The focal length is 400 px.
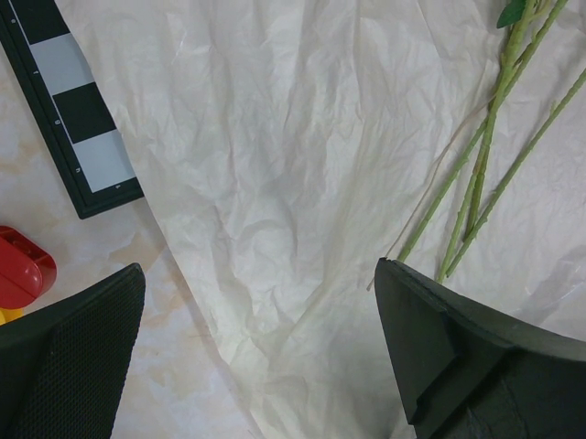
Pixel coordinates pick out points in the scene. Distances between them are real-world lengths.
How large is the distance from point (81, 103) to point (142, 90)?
0.143 ft

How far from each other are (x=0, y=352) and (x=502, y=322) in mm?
101

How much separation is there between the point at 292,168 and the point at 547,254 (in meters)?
0.273

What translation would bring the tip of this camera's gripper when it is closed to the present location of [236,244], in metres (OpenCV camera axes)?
(-0.035, 0.001, 0.170)

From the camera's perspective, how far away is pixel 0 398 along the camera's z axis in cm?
6.3

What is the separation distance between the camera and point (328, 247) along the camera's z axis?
13.55 inches

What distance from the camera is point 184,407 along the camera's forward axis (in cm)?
32.1

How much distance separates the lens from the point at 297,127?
0.309m

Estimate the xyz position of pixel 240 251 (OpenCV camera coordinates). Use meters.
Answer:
(-0.043, 0.026, 0.320)

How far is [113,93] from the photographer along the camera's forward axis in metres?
0.266

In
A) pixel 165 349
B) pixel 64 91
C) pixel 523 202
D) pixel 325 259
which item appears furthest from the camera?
pixel 523 202

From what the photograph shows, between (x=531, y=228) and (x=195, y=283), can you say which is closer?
(x=195, y=283)

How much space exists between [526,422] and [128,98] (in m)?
0.282

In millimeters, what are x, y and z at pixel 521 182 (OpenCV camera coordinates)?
(217, -35, 390)

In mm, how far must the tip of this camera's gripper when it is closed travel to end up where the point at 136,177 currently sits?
168

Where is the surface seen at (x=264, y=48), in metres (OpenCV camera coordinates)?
(-0.022, -0.126, 0.290)

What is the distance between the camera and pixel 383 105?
0.327 m

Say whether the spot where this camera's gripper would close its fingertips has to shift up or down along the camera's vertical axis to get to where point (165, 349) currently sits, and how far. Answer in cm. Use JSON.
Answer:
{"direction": "down", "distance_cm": 8.6}

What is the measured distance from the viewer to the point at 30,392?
72 mm

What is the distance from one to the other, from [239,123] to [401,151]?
149 millimetres

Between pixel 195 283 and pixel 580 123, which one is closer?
pixel 195 283

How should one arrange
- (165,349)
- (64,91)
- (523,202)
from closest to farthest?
(64,91)
(165,349)
(523,202)

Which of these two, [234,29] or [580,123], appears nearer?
[234,29]

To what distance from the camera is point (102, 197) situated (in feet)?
0.900

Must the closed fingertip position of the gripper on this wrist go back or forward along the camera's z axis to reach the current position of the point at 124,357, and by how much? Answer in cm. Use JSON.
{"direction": "back", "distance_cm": 2.8}

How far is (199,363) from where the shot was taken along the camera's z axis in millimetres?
321
